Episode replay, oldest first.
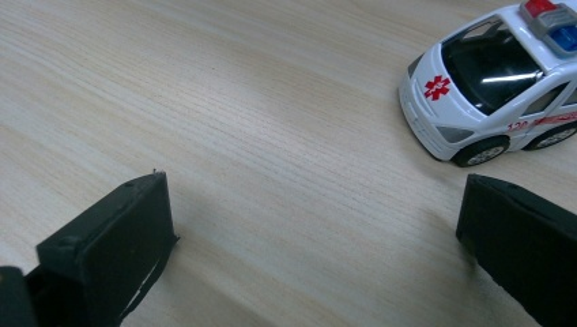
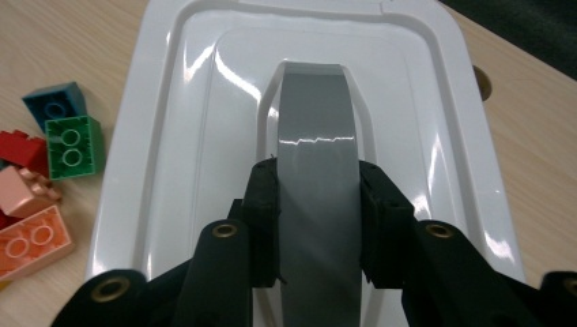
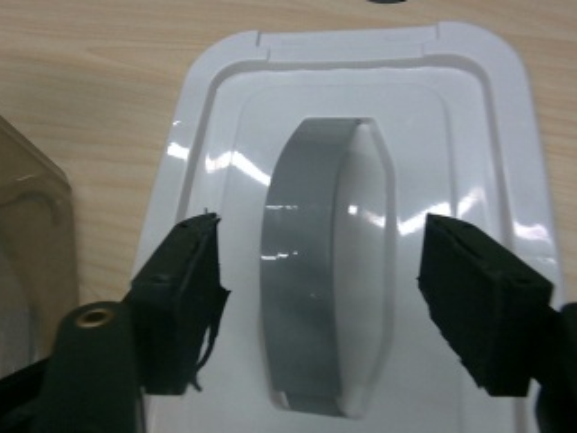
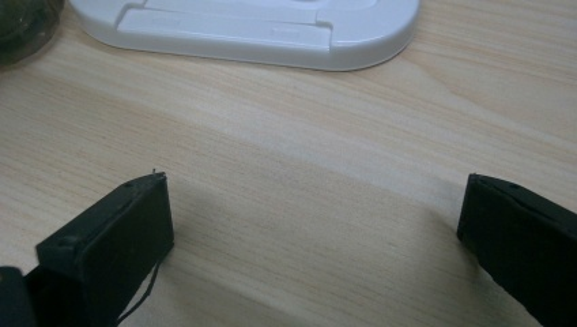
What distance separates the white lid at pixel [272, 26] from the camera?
approximately 12.9 centimetres

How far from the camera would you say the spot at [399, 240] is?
approximately 9.7 centimetres

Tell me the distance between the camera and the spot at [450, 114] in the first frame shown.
approximately 9.6 centimetres

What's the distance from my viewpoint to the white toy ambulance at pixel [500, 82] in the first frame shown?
approximately 8.8 centimetres

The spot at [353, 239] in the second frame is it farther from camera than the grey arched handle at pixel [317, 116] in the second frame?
no

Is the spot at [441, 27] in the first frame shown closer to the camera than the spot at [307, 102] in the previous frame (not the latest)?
yes

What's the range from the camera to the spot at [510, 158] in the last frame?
approximately 11.0 centimetres

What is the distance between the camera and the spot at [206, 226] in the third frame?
approximately 9.3 centimetres

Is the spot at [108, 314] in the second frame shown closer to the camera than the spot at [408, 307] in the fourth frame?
yes

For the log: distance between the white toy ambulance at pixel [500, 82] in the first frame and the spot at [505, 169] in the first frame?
approximately 3.8 centimetres

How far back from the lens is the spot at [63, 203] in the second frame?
approximately 23.6 centimetres

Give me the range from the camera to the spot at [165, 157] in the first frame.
approximately 11.2 centimetres

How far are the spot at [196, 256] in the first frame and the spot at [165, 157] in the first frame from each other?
approximately 4.0 centimetres

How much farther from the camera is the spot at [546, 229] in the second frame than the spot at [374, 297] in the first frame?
18.4 centimetres

